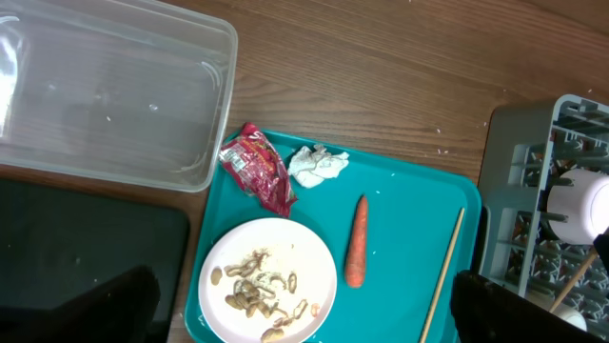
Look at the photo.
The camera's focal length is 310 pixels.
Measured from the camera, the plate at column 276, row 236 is 0.428 metres away.
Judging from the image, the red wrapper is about 0.120 metres long.
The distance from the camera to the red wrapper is 0.408 metres.
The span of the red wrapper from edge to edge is 0.066 metres.
